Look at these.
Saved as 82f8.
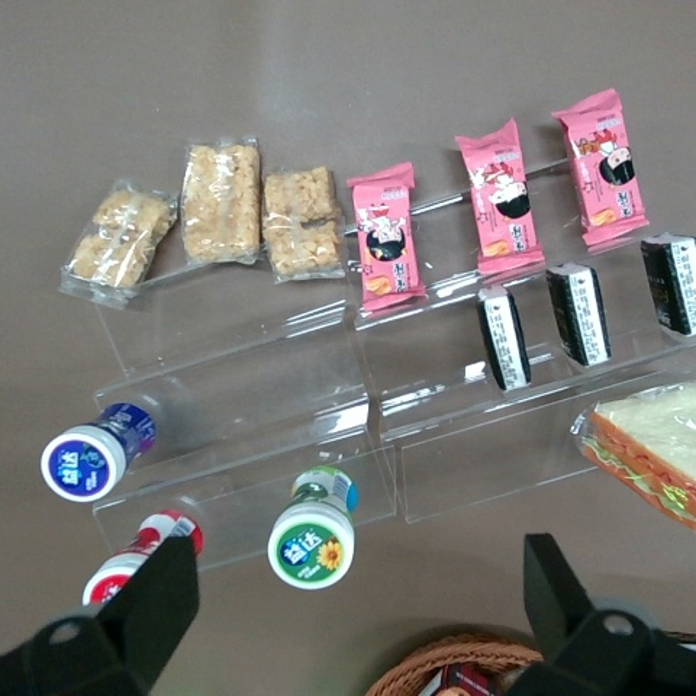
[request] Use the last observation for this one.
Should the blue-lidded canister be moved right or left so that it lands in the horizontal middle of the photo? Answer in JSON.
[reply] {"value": "right"}
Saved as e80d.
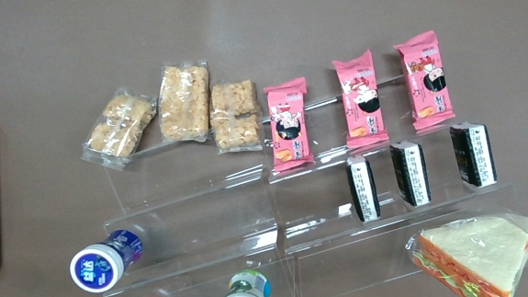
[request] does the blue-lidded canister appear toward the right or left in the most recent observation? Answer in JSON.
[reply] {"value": "left"}
